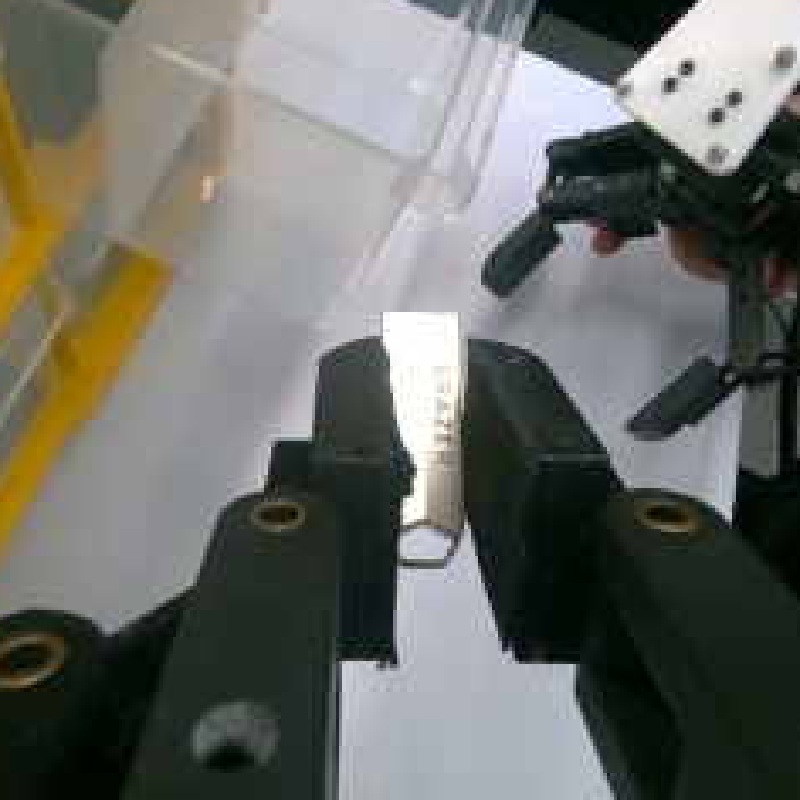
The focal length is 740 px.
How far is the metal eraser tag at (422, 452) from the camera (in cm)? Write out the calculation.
Real span ≈ 3.9 cm
Opposite edges: (422, 313), (422, 564)
Apparent span = 564 − 313 = 251 px
Distance from the camera = focal length × real span ÷ apparent span = 740 × 3.9 ÷ 251 = 11.5 cm
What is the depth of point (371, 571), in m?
0.083
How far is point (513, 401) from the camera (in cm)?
8.9
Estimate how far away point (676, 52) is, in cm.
24.0
